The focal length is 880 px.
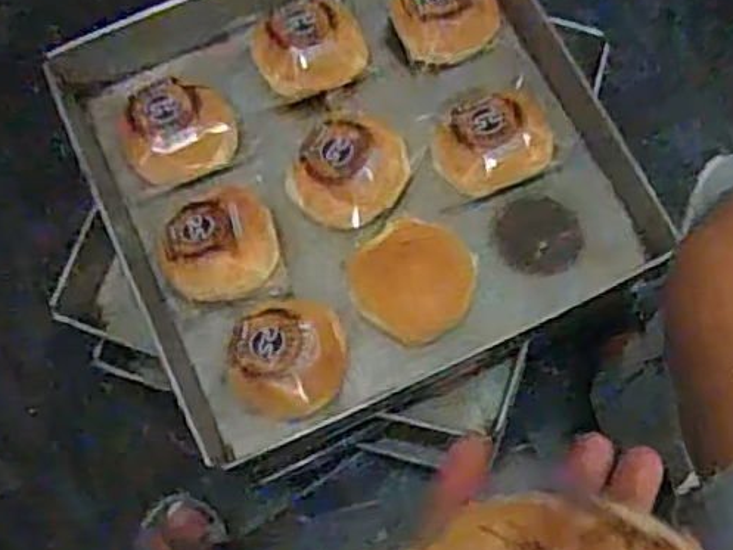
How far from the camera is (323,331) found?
72.9 cm

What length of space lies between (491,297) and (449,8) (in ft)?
0.904

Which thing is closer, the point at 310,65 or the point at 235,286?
the point at 235,286

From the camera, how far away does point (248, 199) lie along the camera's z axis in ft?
2.646

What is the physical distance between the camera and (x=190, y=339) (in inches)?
29.49

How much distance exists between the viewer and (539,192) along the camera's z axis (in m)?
0.768

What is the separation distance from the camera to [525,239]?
762 millimetres

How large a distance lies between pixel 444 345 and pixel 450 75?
0.854ft

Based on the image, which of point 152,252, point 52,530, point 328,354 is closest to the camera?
point 328,354

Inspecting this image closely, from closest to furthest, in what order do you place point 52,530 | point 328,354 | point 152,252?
point 328,354 → point 152,252 → point 52,530

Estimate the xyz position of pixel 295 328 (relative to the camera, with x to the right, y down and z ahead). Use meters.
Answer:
(-0.056, 0.043, 0.720)

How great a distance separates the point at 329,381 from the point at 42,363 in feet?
1.243

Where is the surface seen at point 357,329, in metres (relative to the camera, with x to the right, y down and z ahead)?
(-0.007, 0.046, 0.742)

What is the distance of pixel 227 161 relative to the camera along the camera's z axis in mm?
833

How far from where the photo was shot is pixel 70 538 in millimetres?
948

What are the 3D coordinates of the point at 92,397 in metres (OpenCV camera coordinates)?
(-0.283, 0.128, 0.956)

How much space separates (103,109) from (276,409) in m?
0.328

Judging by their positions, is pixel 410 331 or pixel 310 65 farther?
pixel 310 65

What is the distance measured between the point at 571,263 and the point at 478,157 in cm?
12.1

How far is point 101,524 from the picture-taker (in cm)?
95.1

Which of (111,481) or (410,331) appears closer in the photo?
(410,331)

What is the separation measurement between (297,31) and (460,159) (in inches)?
7.61

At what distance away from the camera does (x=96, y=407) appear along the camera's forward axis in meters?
0.957
